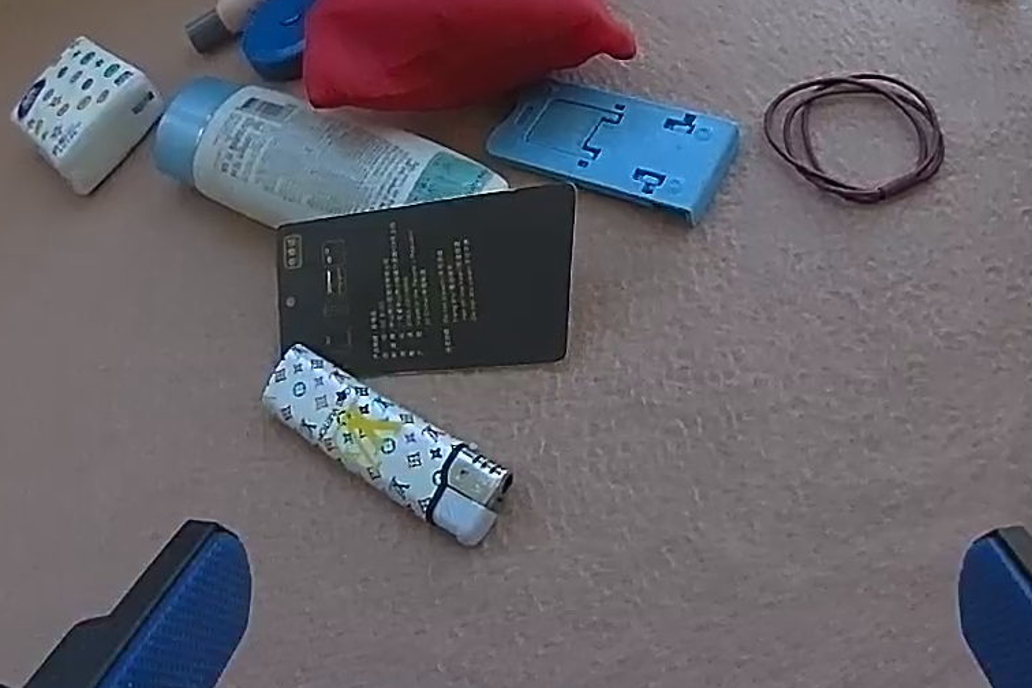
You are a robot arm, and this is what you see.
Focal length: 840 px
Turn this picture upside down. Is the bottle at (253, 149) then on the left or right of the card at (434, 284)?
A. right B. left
A. right
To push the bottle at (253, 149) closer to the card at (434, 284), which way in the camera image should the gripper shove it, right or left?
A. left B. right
B. right
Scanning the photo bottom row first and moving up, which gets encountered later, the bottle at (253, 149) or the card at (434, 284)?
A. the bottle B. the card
A. the bottle
